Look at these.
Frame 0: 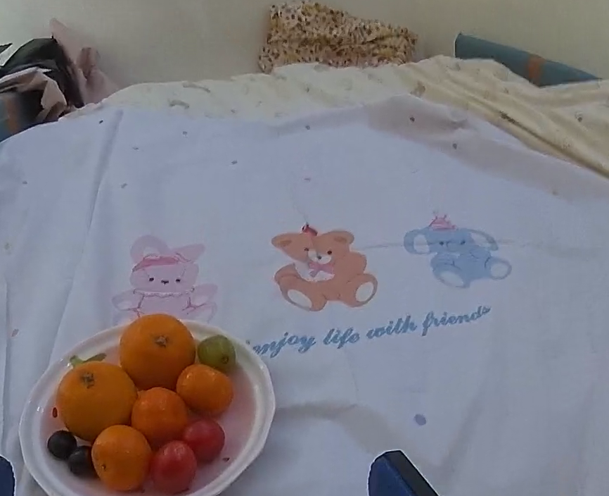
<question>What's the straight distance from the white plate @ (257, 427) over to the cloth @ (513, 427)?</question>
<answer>198mm</answer>
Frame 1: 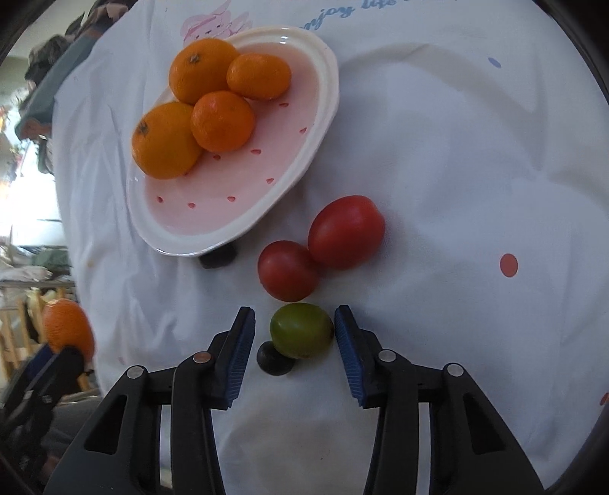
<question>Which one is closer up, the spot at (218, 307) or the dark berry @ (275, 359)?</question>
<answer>the dark berry @ (275, 359)</answer>
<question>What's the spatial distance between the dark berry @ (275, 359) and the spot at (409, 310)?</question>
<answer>73mm</answer>
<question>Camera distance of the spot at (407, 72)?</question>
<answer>96mm</answer>
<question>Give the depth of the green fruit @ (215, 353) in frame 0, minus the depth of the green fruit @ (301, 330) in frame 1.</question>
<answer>217mm</answer>
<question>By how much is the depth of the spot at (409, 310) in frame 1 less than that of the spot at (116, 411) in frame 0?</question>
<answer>169mm</answer>
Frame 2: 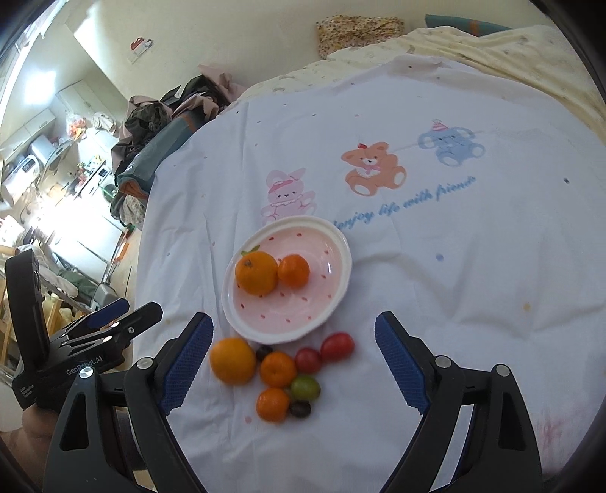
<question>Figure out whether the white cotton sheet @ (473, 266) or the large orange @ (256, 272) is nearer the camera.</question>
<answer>the white cotton sheet</answer>
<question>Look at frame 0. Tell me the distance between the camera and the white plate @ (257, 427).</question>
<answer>280mm</answer>
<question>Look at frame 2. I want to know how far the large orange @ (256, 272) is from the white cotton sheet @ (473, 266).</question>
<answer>276mm</answer>
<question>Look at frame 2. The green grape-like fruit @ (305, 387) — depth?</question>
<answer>220mm</answer>
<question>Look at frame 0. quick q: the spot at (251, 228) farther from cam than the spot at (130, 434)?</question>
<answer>yes</answer>
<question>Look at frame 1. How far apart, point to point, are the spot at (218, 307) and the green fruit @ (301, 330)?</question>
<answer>70mm</answer>
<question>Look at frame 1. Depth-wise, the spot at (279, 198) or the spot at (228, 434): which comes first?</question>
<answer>the spot at (279, 198)</answer>
